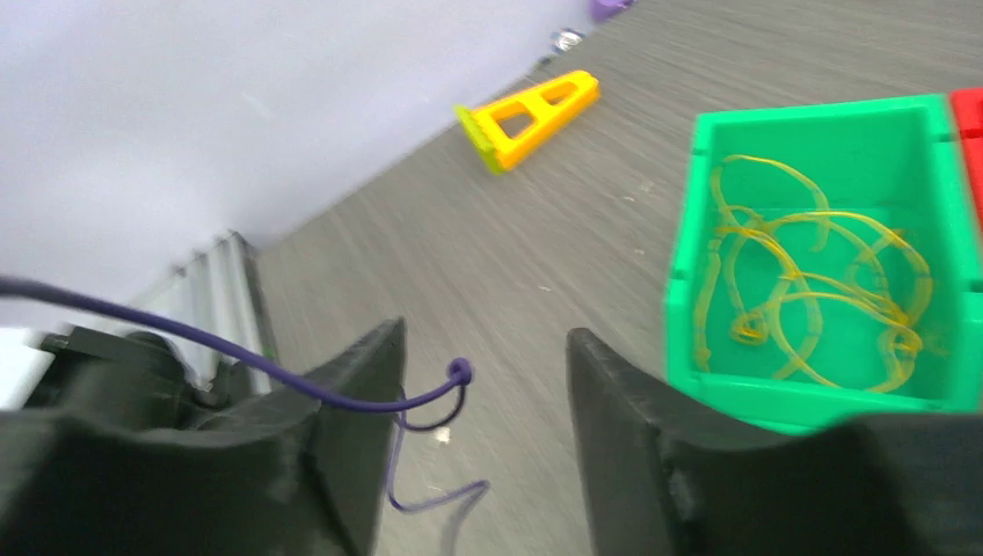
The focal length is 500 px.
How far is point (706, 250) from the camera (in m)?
0.281
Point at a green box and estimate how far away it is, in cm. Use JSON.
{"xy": [875, 147], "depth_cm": 28.8}
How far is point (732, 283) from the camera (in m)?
0.318
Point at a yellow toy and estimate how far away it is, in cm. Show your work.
Pixel: (558, 99)
Endpoints: (471, 141), (587, 107)
Apparent size = √((587 − 471)² + (141 − 107)²) = 121 px
True size ≈ 12.0 cm
Depth = focal length × true size / apparent size = 500 × 12.0 / 121 = 49.6 cm
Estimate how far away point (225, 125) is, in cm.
52.1
